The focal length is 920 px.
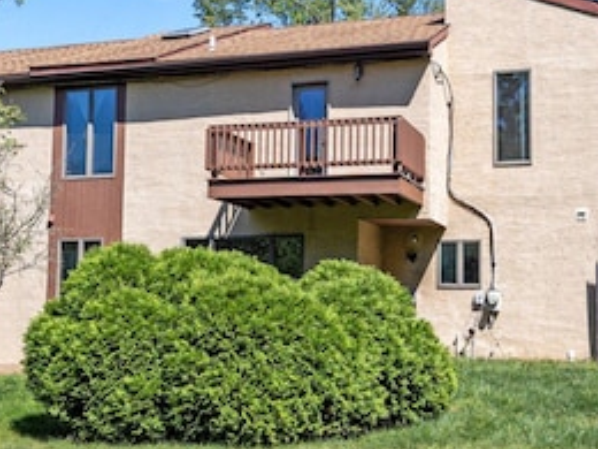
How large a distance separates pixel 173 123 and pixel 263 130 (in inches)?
81.8

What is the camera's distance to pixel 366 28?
17.7 metres

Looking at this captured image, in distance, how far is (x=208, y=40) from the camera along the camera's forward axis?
18.8 metres

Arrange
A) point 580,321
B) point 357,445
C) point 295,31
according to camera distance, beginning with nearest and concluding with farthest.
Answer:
point 357,445 → point 580,321 → point 295,31

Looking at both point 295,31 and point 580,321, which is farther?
point 295,31

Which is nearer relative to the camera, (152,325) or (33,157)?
(152,325)

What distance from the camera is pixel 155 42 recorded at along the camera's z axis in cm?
1961

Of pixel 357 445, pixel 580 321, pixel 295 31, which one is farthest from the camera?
pixel 295 31

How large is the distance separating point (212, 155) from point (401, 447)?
7666 millimetres

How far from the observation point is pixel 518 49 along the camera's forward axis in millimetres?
15903

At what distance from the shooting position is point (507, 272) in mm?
15587

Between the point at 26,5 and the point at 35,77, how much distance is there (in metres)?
22.8

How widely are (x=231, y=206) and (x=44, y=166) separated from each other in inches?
152

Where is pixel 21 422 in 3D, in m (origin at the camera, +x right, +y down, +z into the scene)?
(-3.27, 2.34, 10.87)

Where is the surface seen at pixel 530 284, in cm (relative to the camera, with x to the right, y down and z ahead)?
(389, 101, 1544)

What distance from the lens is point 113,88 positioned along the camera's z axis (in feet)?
57.2

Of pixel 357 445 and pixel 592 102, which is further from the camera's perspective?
pixel 592 102

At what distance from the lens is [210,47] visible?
18140 mm

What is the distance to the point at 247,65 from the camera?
16.4 metres

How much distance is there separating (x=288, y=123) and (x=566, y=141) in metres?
4.68

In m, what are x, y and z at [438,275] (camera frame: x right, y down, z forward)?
(2.45, 0.89, 16.16)

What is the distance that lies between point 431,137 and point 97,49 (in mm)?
8002

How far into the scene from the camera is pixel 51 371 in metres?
9.53
